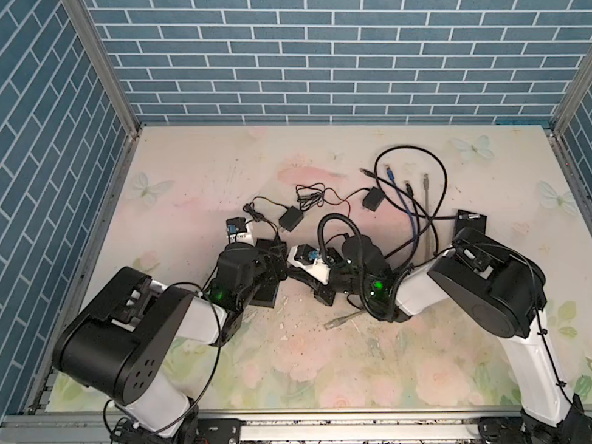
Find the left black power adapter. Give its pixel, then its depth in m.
(293, 217), 1.030 m
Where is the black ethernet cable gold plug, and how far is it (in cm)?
(375, 177), 111.4 cm
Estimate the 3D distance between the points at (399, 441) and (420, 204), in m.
0.486
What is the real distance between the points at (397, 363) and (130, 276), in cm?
53.9
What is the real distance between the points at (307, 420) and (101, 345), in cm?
46.3
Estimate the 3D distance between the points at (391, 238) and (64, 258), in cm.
71.6
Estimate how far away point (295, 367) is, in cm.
83.5
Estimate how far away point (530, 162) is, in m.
1.181
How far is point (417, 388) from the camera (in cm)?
81.4
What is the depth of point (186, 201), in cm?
108.1
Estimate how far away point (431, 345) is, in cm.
86.3
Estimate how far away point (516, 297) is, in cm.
55.2
